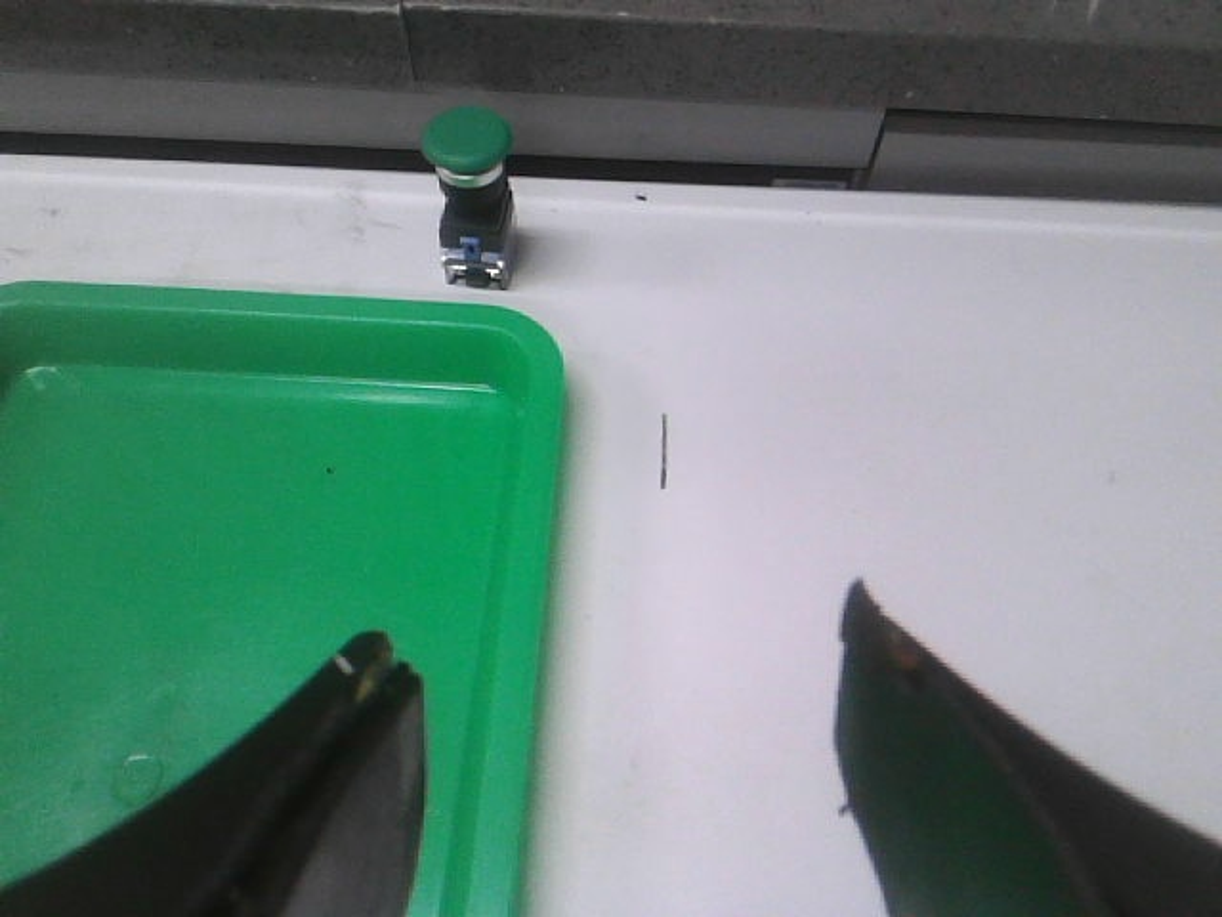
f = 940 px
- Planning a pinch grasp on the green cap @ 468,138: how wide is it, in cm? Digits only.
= 3.6
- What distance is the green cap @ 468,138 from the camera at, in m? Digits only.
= 0.390
